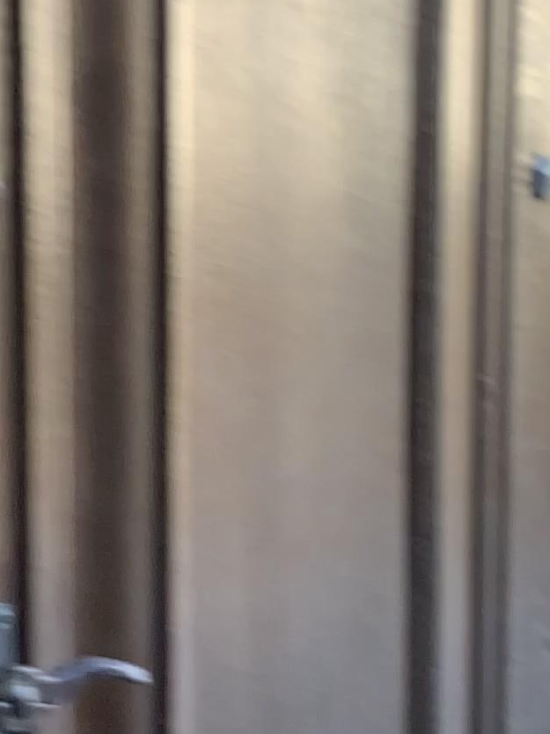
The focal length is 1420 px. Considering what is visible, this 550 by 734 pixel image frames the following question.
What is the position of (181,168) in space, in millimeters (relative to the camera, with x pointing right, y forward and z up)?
(-93, 1420, 200)

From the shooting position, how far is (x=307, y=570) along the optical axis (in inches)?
65.3

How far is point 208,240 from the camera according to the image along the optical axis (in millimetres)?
1479

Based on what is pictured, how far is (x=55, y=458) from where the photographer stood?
1366 millimetres

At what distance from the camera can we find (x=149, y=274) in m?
1.41

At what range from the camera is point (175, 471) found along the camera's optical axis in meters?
1.45

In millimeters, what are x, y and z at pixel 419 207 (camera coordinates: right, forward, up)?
(176, 1750, 195)

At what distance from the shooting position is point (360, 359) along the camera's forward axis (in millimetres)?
1701

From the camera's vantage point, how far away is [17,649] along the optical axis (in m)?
1.34

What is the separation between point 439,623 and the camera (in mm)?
1850

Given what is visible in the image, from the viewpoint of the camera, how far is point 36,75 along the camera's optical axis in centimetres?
131
